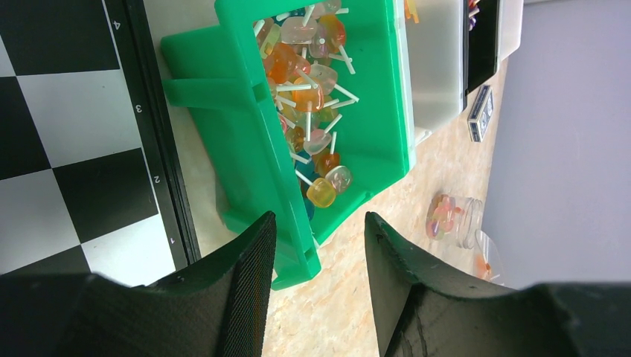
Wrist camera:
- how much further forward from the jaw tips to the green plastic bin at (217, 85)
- 3.6 cm
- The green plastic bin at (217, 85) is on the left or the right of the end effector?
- left
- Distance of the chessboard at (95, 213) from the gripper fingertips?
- 10.1 cm
